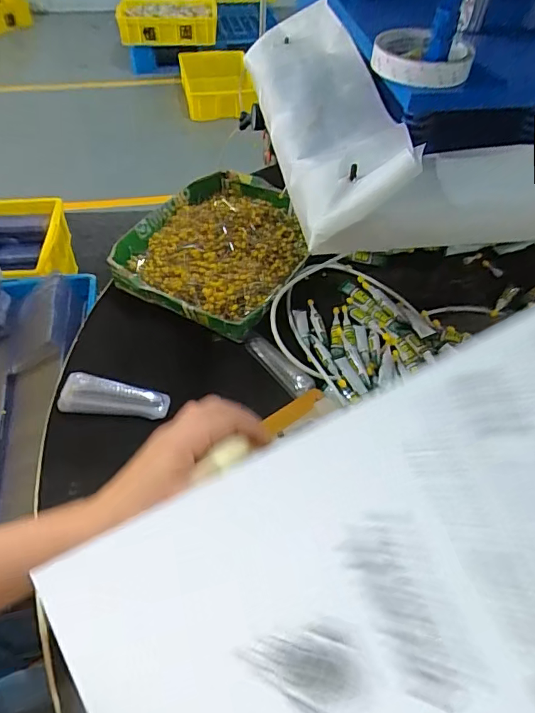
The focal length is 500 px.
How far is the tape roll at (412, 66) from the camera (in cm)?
46.1
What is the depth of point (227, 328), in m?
0.638
